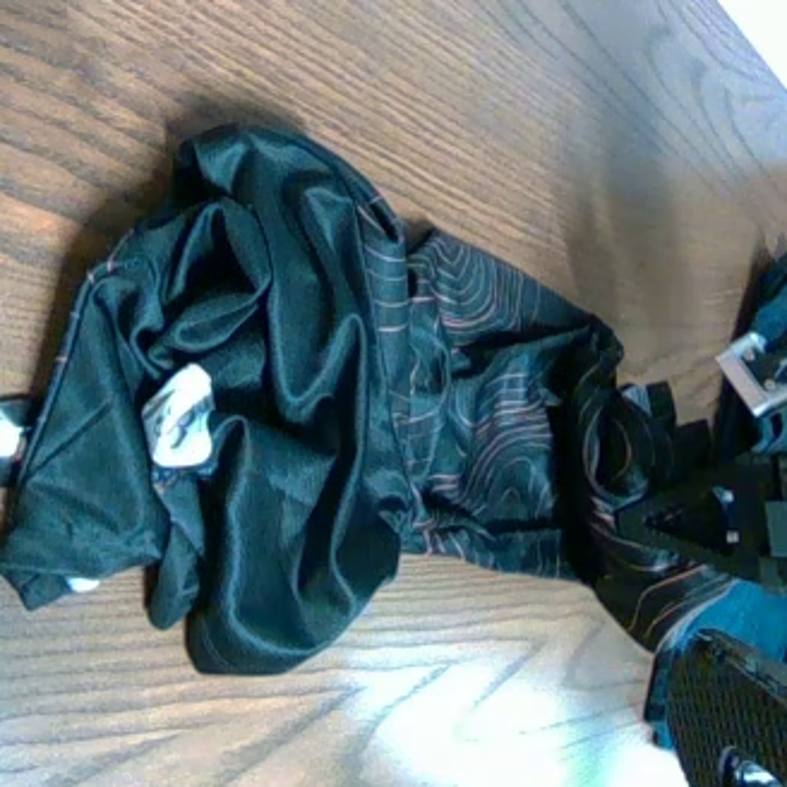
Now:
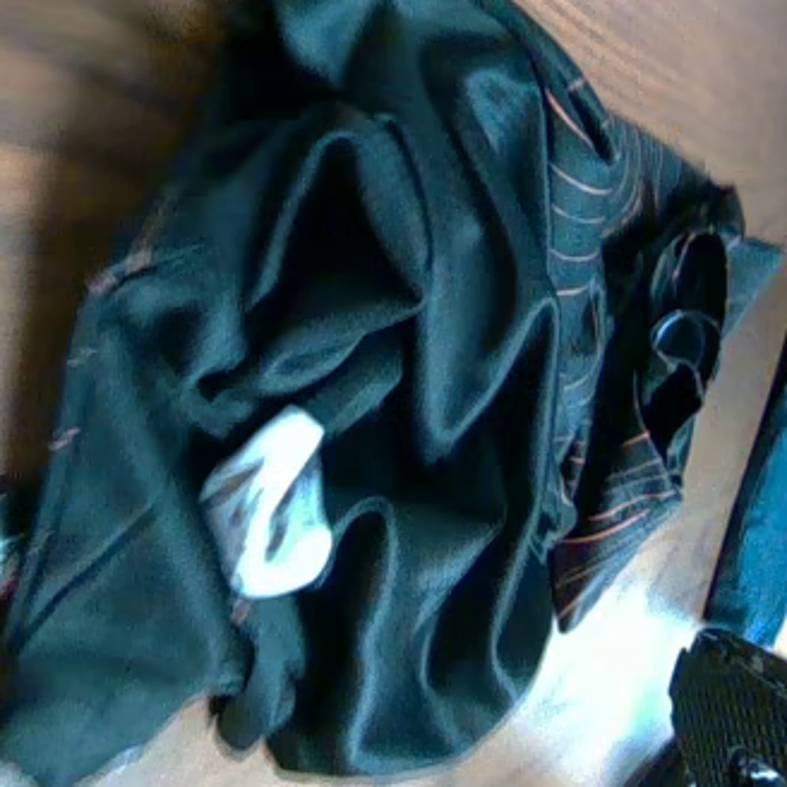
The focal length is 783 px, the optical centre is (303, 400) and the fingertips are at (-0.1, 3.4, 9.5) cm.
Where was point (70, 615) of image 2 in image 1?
[57, 466]
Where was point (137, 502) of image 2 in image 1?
[101, 399]
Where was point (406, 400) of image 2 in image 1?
[270, 372]
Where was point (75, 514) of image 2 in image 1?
[65, 401]
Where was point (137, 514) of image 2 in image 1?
[100, 407]
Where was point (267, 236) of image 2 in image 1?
[178, 258]
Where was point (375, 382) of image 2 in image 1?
[247, 356]
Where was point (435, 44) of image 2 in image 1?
[290, 175]
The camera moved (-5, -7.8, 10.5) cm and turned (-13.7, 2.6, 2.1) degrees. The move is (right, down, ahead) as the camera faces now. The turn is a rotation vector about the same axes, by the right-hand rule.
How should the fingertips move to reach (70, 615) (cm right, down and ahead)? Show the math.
Same point in image 1: (57, 466)
Lens distortion: small
With the camera's turn undone = (57, 466) rotated by (13.7, -2.6, -2.1) degrees = (14, 287)
Parallax in y = 287 - 615 = -328 px
Pixels from centre = 287 - 400 = -113 px
Depth = (focal length × move down - pixels from centre × move ahead) / parallax = (783 × (-7.8) - (-113) × 10.5) / (-328) = (-6107.4 - (-1186.5)) / (-328) = -4920.9 / (-328) = 15.0 cm
Right of the camera = (x - centre x) × depth / focal length = (70 - 303) × 15.0 / 783 = -4.5 cm
Down from the camera = (y - centre y) × depth / focal length = (615 - 400) × 15.0 / 783 = 4.1 cm
From the fingertips = (right, down, depth) - fingertips = (-4.5, 4.1, 15.0) - (-0.1, 3.4, 9.5) = (-4.4, 0.7, 5.5) cm
Would closing now pinch that exact spot? no
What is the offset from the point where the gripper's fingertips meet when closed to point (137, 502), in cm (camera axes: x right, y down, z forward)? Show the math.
Same point in image 1: (101, 399)
Lens distortion: small
With the camera's turn undone = (101, 399) rotated by (13.7, -2.6, -2.1) degrees = (53, 215)
Parallax in y = 215 - 502 = -287 px
Pixels from centre = 215 - 400 = -185 px
Depth = (focal length × move down - pixels from centre × move ahead) / parallax = (783 × (-7.8) - (-185) × 10.5) / (-287) = (-6107.4 - (-1942.5)) / (-287) = -4164.9 / (-287) = 14.5 cm
Right of the camera = (x - centre x) × depth / focal length = (137 - 303) × 14.5 / 783 = -3.1 cm
Down from the camera = (y - centre y) × depth / focal length = (502 - 400) × 14.5 / 783 = 1.9 cm
From the fingertips = (right, down, depth) - fingertips = (-3.1, 1.9, 14.5) - (-0.1, 3.4, 9.5) = (-3.0, -1.5, 5.0) cm
Would closing now pinch that exact spot? no
